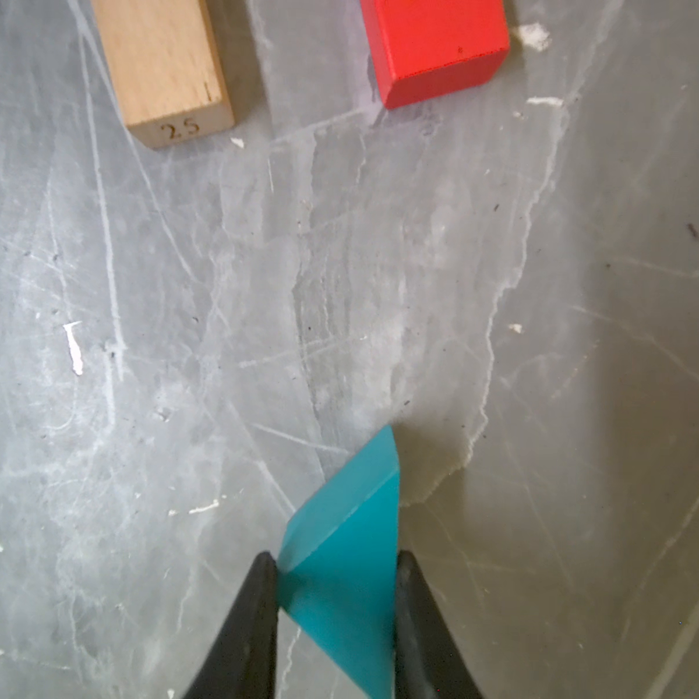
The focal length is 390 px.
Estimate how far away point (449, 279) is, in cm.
11.5
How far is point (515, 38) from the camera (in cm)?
11.1
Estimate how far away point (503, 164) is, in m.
0.11
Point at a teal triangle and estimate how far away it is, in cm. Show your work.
Location: (336, 561)
Edge pixels: (278, 559), (395, 563)
Size in the image = sqrt((395 - 278)**2 + (563 - 559)**2) = 117 px
True size ~ 2.6 cm
Depth = focal length * true size / size in the image = 390 * 2.6 / 117 = 8.7 cm
